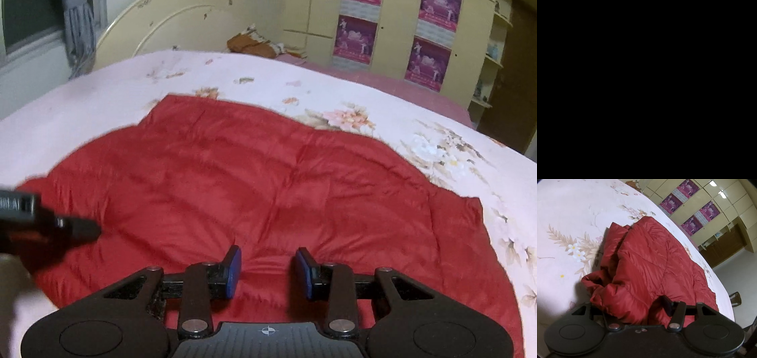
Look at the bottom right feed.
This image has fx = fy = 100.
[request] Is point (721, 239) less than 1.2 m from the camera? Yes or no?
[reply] No.
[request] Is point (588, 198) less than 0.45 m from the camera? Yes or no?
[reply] Yes.
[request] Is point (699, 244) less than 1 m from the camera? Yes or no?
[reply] No.
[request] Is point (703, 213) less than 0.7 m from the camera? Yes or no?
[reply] No.
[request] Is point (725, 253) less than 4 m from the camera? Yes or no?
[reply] Yes.
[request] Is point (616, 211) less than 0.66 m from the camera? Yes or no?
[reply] Yes.
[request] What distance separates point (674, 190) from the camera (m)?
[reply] Roughly 1.67 m.
